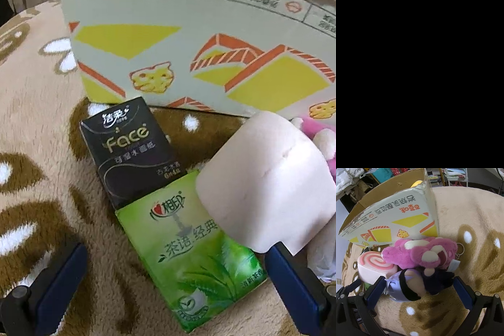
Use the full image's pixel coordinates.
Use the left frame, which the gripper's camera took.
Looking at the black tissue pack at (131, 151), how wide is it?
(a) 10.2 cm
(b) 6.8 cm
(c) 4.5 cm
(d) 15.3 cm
(c)
